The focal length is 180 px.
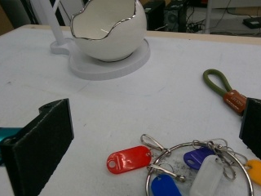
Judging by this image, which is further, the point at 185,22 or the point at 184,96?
the point at 185,22

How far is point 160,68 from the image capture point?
31.7cm

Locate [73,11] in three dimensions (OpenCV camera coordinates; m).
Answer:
(-0.705, -1.067, 2.191)

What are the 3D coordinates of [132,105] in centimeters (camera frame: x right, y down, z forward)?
(0.3, 1.0, 25.7)

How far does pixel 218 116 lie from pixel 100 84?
0.189 meters

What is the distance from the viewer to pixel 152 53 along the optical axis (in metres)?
0.359

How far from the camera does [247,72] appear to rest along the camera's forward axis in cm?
27.1

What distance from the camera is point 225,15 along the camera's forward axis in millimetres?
2104

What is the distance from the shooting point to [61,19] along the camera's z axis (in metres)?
1.374

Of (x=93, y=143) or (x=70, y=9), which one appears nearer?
(x=93, y=143)

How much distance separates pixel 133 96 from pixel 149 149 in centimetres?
9.4

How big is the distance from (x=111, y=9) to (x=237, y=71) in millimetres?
253

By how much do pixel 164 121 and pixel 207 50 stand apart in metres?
0.200

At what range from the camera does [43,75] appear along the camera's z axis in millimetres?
358

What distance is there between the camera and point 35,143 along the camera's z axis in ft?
0.213

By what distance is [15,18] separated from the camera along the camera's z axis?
2.073m
